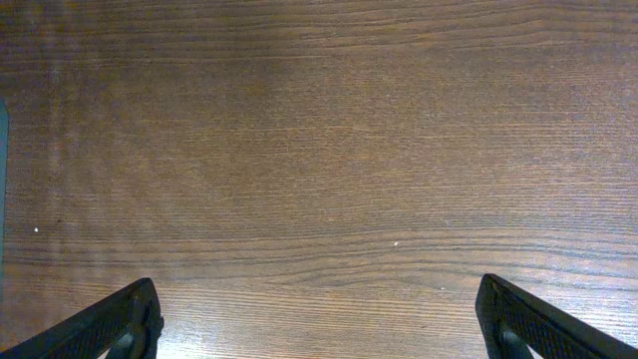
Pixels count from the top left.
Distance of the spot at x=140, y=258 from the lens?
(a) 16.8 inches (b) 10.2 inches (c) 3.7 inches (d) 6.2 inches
(b)
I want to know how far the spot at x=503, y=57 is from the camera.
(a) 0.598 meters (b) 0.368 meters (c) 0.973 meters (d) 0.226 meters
(d)
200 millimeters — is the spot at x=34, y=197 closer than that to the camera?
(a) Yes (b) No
(b)
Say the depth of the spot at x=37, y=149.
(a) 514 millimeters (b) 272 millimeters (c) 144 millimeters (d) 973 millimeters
(b)
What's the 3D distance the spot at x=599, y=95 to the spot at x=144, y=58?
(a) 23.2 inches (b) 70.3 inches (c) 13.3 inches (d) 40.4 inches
(c)
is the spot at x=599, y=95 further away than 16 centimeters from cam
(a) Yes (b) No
(a)
